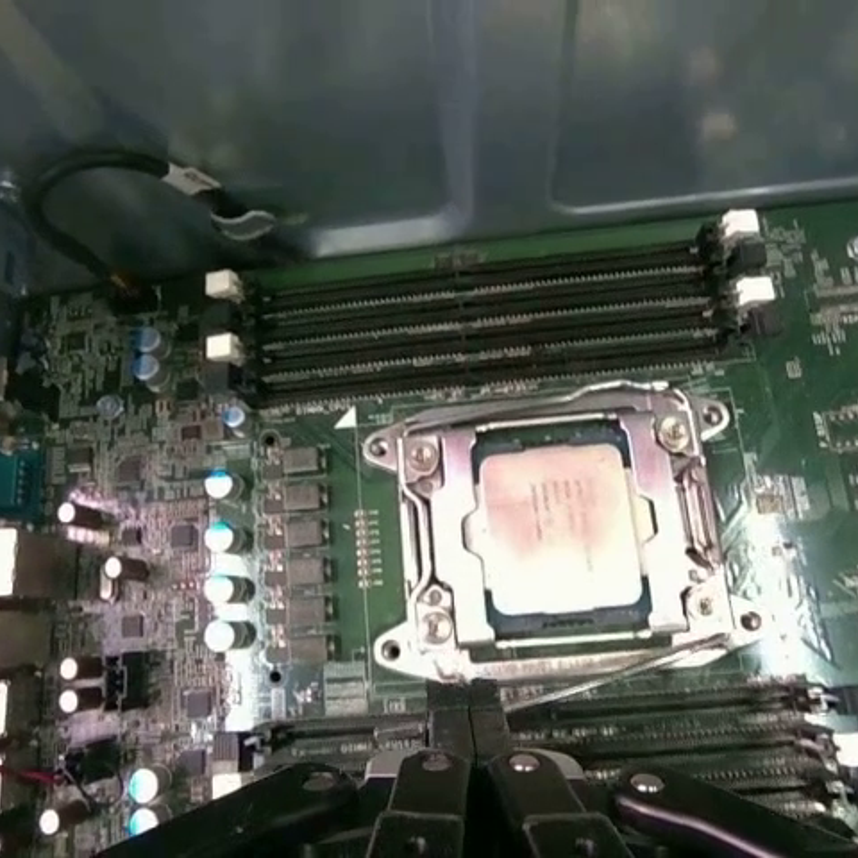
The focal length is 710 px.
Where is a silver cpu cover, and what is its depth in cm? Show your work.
Location: (551, 528)
Edges: (402, 548), (713, 517)
Apparent size = sqrt((713 - 402)^2 + (548 - 517)^2) = 313 px
Physical size ≈ 8.3 cm
Depth = focal length * physical size / apparent size = 710 * 8.3 / 313 = 18.8 cm
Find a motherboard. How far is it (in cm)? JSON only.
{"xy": [678, 460], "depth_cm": 19.2}
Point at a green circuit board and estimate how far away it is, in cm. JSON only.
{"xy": [851, 472], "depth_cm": 19.1}
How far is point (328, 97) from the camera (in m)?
0.162
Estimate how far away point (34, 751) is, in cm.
18.8
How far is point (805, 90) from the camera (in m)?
0.167
